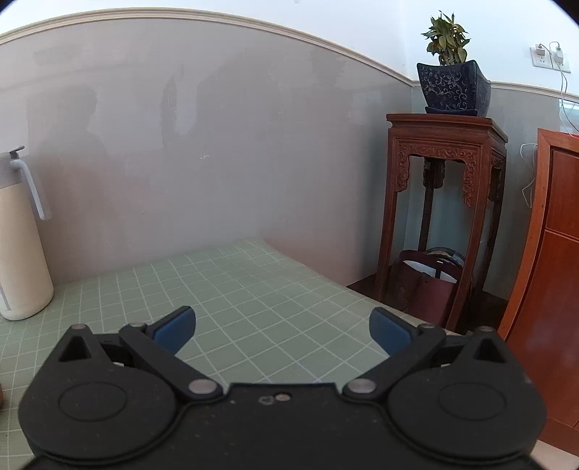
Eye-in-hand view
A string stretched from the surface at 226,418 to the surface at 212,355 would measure 0.239 m.
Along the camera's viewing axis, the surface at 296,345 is 0.280 m out.
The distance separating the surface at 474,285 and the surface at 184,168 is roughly 0.943 m.
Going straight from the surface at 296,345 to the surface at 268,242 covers 0.412 m.
